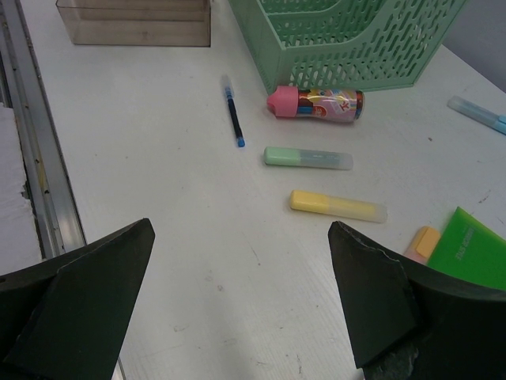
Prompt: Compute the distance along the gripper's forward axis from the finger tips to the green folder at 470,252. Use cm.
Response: roughly 9.1 cm

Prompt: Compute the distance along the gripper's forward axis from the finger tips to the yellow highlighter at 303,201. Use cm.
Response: roughly 14.0 cm

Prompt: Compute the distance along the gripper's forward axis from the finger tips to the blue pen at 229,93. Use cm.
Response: roughly 32.9 cm

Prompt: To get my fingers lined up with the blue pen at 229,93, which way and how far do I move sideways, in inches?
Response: left 1.2 in

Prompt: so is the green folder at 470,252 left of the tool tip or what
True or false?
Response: false

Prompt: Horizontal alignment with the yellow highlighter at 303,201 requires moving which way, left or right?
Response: right

